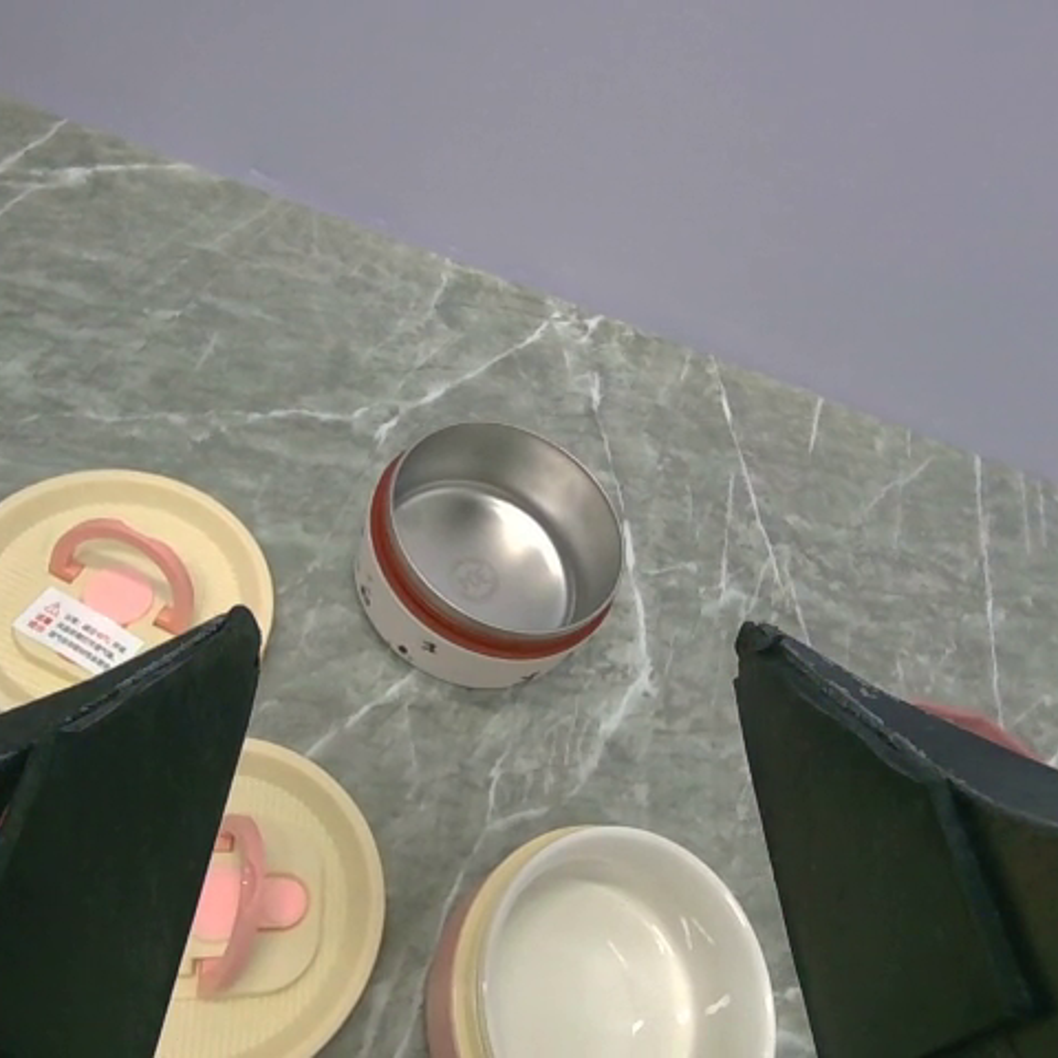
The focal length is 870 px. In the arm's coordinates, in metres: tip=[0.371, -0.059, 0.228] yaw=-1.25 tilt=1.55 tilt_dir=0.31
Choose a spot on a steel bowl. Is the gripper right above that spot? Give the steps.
Steel bowl: pixel (503, 530)
Spot straight below the gripper: (282, 909)
Error right in the image ≈ 0.075 m
Error up in the image ≈ 0.187 m
Image right, in the arm's axes = (cos(yaw), sin(yaw)) = (cos(-1.25), sin(-1.25)) = (0.315, -0.949)
Image up, in the arm's axes = (-sin(yaw), cos(yaw)) = (0.949, 0.315)
Move = error right * image right + error up * image up = 0.075 * (0.315, -0.949) + 0.187 * (0.949, 0.315) = (0.201, -0.012) m
New position = tip + move = (0.371, -0.059) + (0.201, -0.012) = (0.572, -0.071) m
Length of the move = sqrt(0.201^2 + (-0.012)^2) = 0.201 m
Lined up (within 0.02 m)? 0.201 >= 0.02, so no
